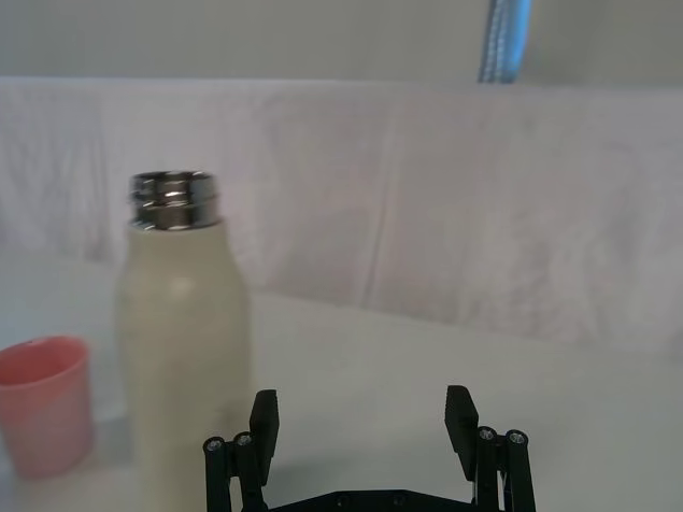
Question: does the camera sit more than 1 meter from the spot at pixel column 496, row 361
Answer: No

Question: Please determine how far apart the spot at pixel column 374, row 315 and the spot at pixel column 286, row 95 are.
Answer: Around 0.342 meters

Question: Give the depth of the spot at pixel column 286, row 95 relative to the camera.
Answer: Around 0.619 meters

